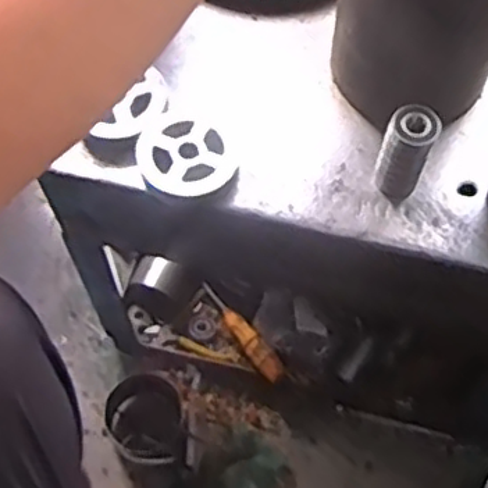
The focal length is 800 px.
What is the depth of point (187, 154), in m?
0.611
